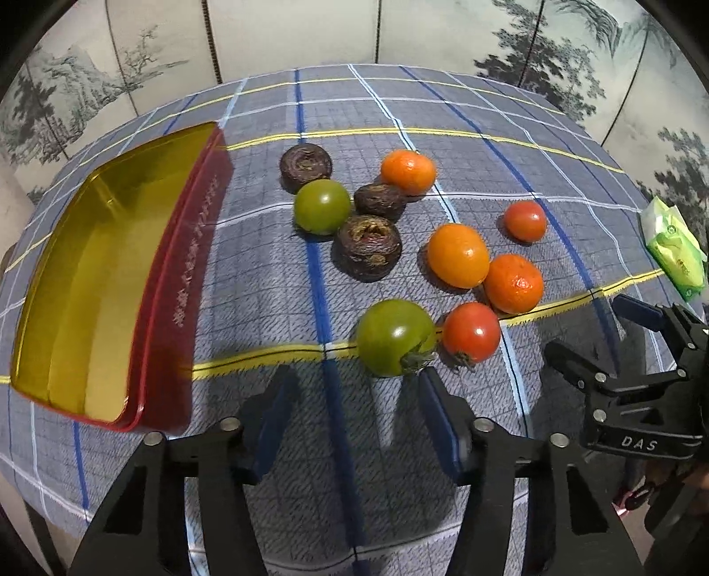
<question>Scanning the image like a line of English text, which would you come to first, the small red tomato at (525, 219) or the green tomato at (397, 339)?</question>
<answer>the green tomato</answer>
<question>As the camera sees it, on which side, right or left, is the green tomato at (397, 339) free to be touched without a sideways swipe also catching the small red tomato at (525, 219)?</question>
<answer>left</answer>
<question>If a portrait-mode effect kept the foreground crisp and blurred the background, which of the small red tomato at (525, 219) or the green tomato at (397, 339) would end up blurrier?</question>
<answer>the small red tomato</answer>
